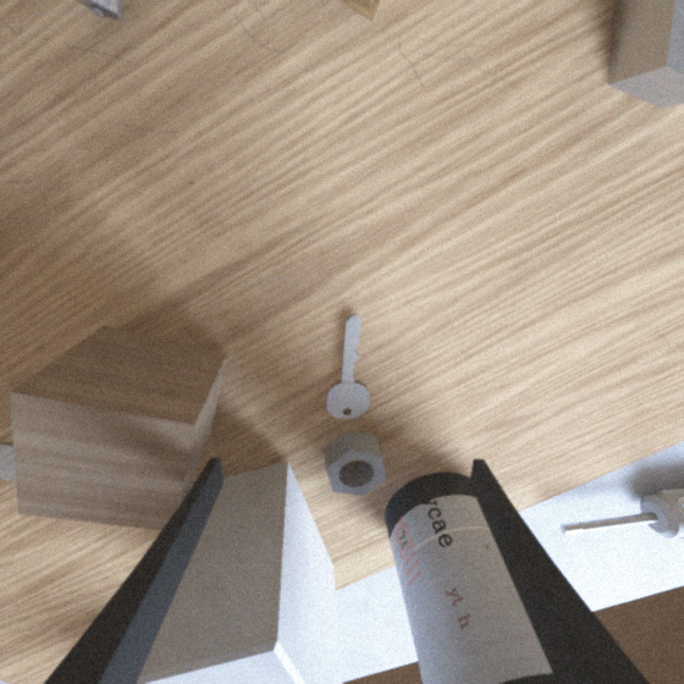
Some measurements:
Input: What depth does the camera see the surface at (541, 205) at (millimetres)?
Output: ~127 mm
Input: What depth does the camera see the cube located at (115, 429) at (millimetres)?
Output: ~96 mm
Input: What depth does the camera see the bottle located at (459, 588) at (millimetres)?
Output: ~131 mm
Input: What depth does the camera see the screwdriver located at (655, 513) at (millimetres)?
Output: ~194 mm
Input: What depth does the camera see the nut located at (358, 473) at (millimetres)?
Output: ~167 mm
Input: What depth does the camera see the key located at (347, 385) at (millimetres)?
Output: ~148 mm
